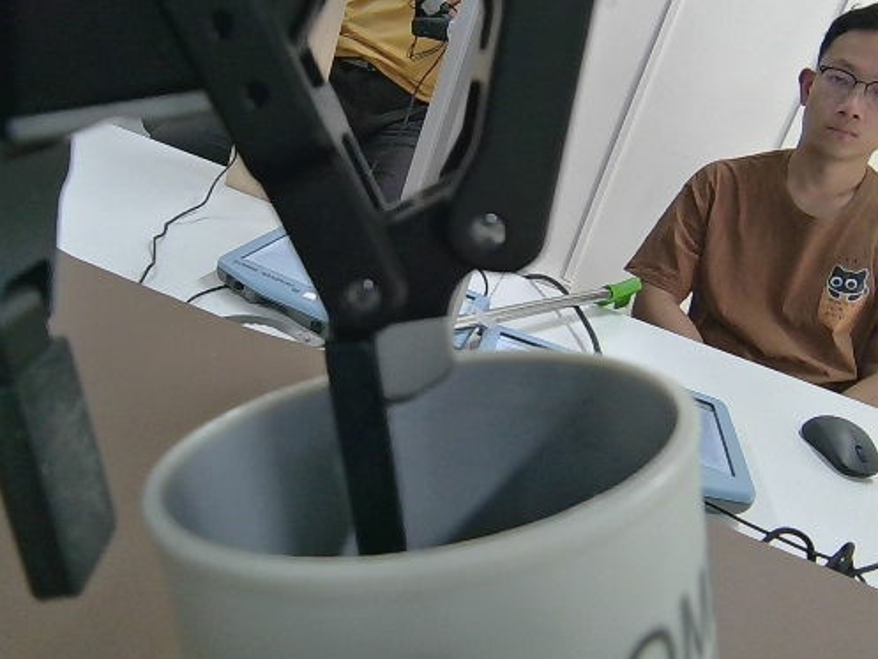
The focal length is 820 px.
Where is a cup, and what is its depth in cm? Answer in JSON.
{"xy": [550, 569], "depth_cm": 9.4}
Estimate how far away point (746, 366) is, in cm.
121.2
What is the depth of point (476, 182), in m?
0.11
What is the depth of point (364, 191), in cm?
11.0
